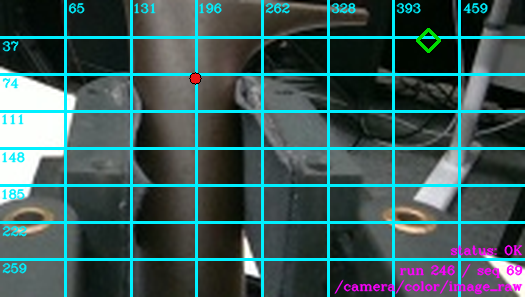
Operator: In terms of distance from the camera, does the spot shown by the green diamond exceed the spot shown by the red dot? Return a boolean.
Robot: true
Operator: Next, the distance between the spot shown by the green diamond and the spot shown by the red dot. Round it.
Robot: Roughly 1.8 metres.
